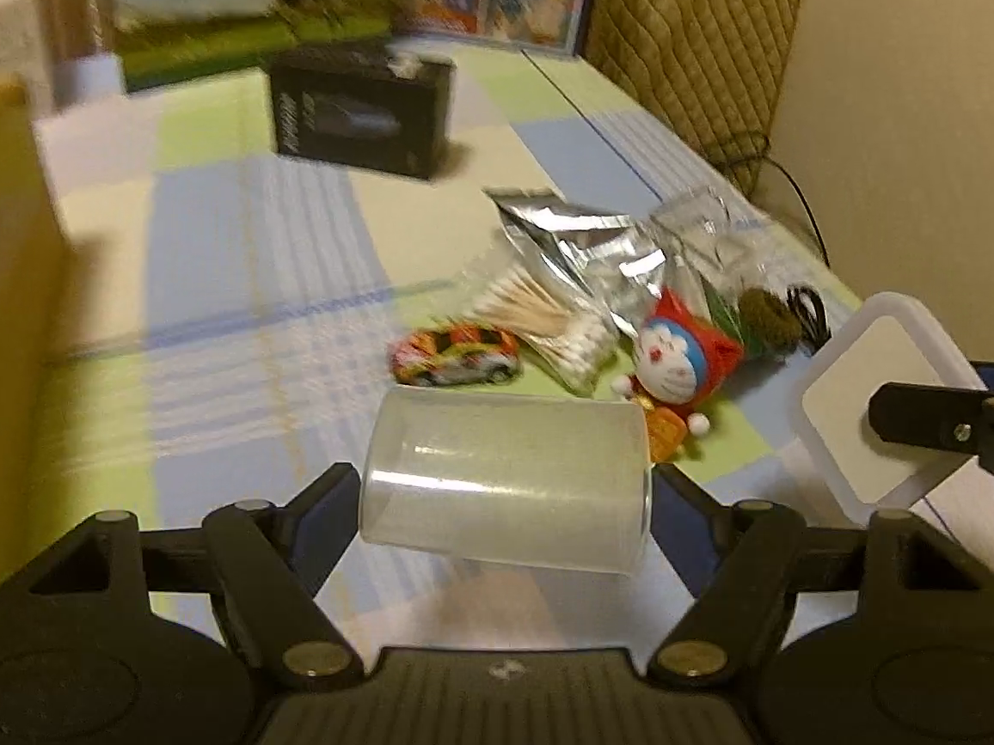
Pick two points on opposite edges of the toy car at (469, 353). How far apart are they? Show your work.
Actual span ≈ 6.3 cm
Edge pixels: (390, 357), (518, 351)
Apparent span = sqrt((518 - 390)^2 + (357 - 351)^2) = 128 px
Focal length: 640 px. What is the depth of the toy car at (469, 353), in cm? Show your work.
Depth = focal length * actual span / apparent span = 640 * 6.3 / 128 = 31.5 cm
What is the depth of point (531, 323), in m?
0.328
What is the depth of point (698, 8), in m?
0.777
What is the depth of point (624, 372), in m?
0.336
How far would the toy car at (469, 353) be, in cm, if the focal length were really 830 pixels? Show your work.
Depth = focal length * actual span / apparent span = 830 * 6.3 / 128 = 40.9 cm
